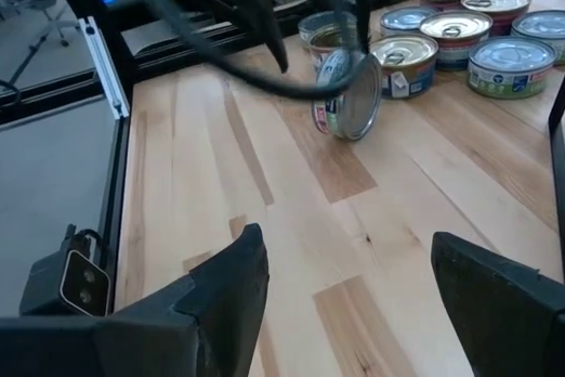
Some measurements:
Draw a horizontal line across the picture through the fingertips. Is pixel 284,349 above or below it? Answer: Pixel 284,349 appears below the fingertips in the picture.
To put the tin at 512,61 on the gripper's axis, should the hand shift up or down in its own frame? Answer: It's up.
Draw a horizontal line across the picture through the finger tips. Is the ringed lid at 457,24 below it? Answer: Nope.
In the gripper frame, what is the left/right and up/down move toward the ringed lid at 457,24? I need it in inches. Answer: It's 6.1 inches right and 3.4 inches up.
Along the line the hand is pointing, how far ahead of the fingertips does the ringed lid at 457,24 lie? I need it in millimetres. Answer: Approximately 373 millimetres.
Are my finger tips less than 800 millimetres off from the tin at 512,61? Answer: yep
